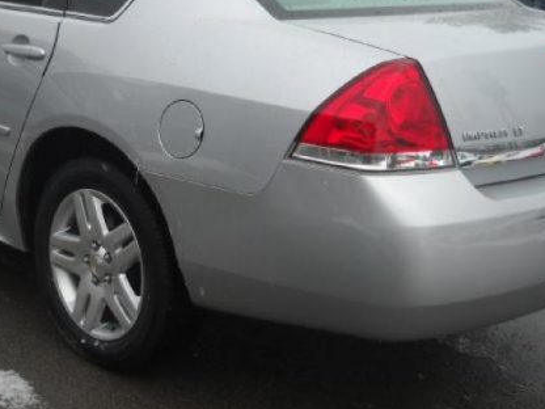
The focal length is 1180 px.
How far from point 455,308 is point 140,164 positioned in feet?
3.23

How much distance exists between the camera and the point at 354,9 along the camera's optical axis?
3660mm

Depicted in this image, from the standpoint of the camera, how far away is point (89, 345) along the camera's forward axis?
3.74m

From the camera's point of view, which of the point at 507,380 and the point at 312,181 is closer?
the point at 312,181

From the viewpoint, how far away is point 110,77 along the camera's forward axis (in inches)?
139

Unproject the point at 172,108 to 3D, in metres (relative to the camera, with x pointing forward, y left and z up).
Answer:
(3.37, 0.29, 0.28)

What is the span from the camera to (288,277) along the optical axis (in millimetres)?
3199

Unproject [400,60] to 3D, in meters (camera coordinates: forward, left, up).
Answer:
(3.16, -0.34, 0.38)

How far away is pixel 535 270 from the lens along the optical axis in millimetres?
3281

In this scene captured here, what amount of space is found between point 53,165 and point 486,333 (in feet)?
5.46

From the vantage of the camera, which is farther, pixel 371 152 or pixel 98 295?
pixel 98 295

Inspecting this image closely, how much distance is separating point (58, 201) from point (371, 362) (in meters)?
1.18

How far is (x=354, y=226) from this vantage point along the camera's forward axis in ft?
10.1

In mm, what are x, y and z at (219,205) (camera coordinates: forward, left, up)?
(3269, 147, -2)

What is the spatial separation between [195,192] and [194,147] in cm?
13

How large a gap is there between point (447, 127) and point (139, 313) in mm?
1106

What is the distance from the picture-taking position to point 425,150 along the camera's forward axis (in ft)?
10.3

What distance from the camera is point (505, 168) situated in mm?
3280

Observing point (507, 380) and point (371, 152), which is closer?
point (371, 152)

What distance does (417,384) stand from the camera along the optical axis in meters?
3.85

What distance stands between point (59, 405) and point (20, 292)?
1.00 meters
